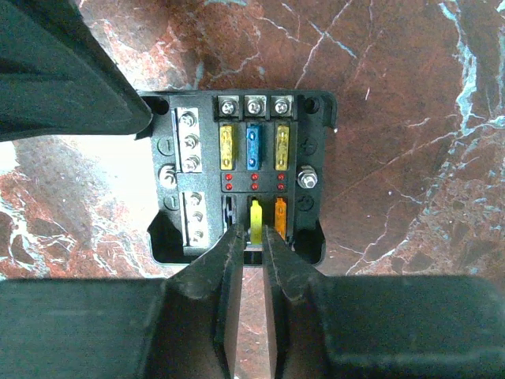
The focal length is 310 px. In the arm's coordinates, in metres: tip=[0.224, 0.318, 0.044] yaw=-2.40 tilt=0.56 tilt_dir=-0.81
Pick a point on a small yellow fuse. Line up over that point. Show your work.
Small yellow fuse: at (256, 212)
Going straight down, the gripper lands at: (242, 228)
Error right in the image ≈ 0.007 m
Error up in the image ≈ 0.007 m
Image right, in the arm's axes = (cos(yaw), sin(yaw)) = (cos(-2.40), sin(-2.40)) = (-0.737, -0.675)
Image up, in the arm's axes = (-sin(yaw), cos(yaw)) = (0.675, -0.737)
Move = error right · image right + error up · image up = 0.007 · (-0.737, -0.675) + 0.007 · (0.675, -0.737) = (0.000, -0.010) m
Target = tip + move = (0.224, 0.318) + (0.000, -0.010) = (0.224, 0.308) m
Length of the move = √(0.000² + (-0.010)²) = 0.010 m
Lined up already (within 0.02 m)? 0.010 < 0.02, so yes
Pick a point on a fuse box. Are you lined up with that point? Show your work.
Fuse box: at (239, 154)
Going straight down, the gripper lands at: (242, 228)
Error right in the image ≈ -0.001 m
Error up in the image ≈ 0.035 m
Image right, in the arm's axes = (cos(yaw), sin(yaw)) = (cos(-2.40), sin(-2.40)) = (-0.737, -0.675)
Image up, in the arm's axes = (-sin(yaw), cos(yaw)) = (0.675, -0.737)
Move = error right · image right + error up · image up = -0.001 · (-0.737, -0.675) + 0.035 · (0.675, -0.737) = (0.024, -0.025) m
Target = tip + move = (0.224, 0.318) + (0.024, -0.025) = (0.248, 0.293) m
Length of the move = √(0.024² + (-0.025)²) = 0.035 m
Lined up (within 0.02 m)? 0.035 ≥ 0.02, so no
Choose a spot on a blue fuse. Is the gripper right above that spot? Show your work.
Blue fuse: at (253, 133)
Going straight down, the gripper lands at: (242, 228)
Error right in the image ≈ 0.006 m
Error up in the image ≈ 0.045 m
Image right, in the arm's axes = (cos(yaw), sin(yaw)) = (cos(-2.40), sin(-2.40)) = (-0.737, -0.675)
Image up, in the arm's axes = (-sin(yaw), cos(yaw)) = (0.675, -0.737)
Move = error right · image right + error up · image up = 0.006 · (-0.737, -0.675) + 0.045 · (0.675, -0.737) = (0.026, -0.037) m
Target = tip + move = (0.224, 0.318) + (0.026, -0.037) = (0.250, 0.281) m
Length of the move = √(0.026² + (-0.037)²) = 0.045 m
Lined up (within 0.02 m)? 0.045 ≥ 0.02, so no
